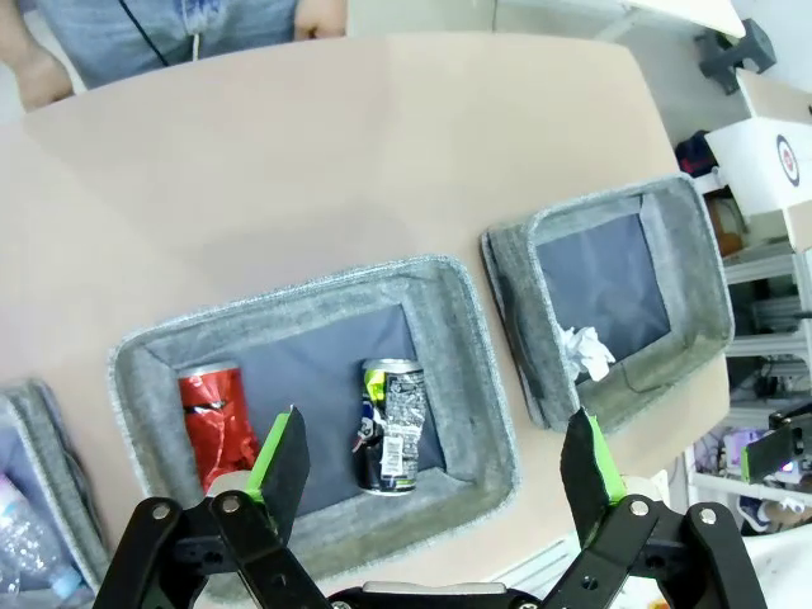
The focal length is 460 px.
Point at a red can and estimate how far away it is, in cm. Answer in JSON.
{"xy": [216, 411], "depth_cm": 32.4}
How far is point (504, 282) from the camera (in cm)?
44.0
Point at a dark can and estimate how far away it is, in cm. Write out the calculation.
Position in the image: (396, 400)
Edge pixels: (384, 495), (397, 359)
Span in pixels = √((397 - 384)² + (495 - 359)²) = 137 px
Real span ≈ 11.3 cm
Depth = focal length × real span / span in pixels = 460 × 11.3 / 137 = 37.9 cm
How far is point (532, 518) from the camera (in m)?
0.460
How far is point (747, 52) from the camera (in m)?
1.904
